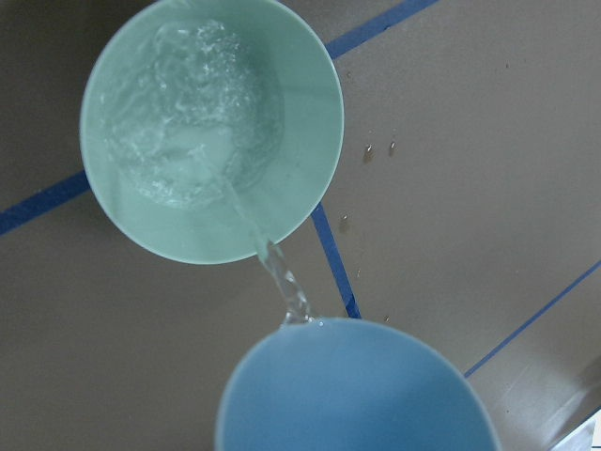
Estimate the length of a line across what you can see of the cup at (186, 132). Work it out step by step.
Real size: about 11.8 cm
Edge pixels: (81, 132), (342, 132)
Size in pixels = 342 - 81 = 261 px
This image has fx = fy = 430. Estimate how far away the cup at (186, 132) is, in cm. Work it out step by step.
Distance = focal length * real size / size in pixels = 430 * 11.8 / 261 = 19.4 cm
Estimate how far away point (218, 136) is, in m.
0.23
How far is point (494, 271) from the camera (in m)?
0.42
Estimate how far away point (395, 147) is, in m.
0.30
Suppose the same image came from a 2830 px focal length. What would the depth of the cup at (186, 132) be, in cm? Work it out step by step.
Distance = focal length * real size / size in pixels = 2830 * 11.8 / 261 = 127.9 cm
